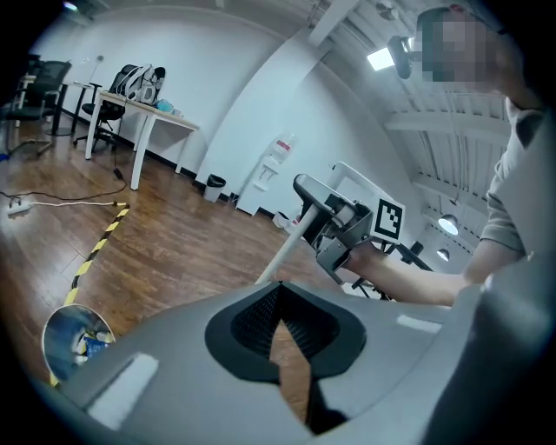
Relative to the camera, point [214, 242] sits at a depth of 1.07 metres.
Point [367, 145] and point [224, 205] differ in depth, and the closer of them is point [224, 205].
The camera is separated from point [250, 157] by 1.84 metres.
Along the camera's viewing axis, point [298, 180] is 0.21 metres out.
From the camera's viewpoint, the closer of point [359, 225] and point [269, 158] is point [359, 225].
